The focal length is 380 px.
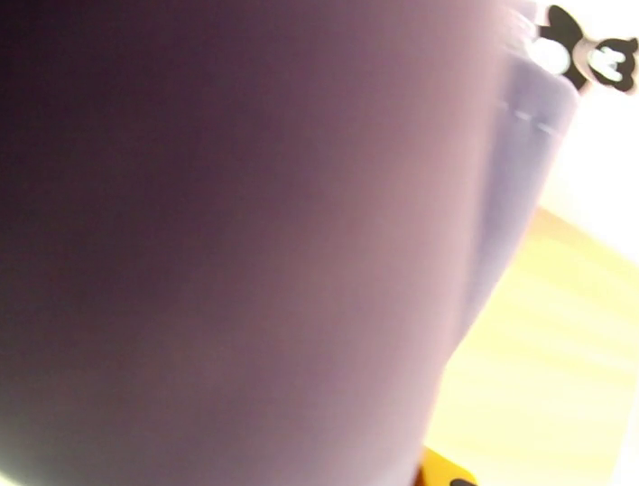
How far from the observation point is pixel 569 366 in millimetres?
329

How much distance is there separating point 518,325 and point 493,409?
8.8 cm

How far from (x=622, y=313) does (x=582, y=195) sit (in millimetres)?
176

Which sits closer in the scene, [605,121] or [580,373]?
[605,121]

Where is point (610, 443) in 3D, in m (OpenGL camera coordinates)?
(0.361, -0.248, -0.304)

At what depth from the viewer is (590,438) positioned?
30.5cm

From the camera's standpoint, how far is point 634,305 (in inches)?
14.22

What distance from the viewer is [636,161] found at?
0.251 m

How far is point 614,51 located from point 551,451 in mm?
386

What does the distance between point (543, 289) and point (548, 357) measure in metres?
0.074

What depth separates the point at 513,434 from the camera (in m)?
0.303

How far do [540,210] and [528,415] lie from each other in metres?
0.227

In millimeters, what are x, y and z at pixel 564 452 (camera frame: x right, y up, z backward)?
(270, -231, -299)

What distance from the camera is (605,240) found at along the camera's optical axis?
37.6cm

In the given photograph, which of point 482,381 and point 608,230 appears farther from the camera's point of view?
point 608,230

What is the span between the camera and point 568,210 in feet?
1.202

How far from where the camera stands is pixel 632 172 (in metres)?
0.265

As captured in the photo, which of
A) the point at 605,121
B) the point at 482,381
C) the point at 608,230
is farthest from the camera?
the point at 608,230

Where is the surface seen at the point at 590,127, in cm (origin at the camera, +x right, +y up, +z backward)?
(23.7, 10.2, -25.4)

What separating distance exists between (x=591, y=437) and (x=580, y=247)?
233mm

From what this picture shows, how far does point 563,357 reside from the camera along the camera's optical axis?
33.2cm

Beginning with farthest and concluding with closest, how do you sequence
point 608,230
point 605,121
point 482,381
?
point 608,230 > point 482,381 > point 605,121
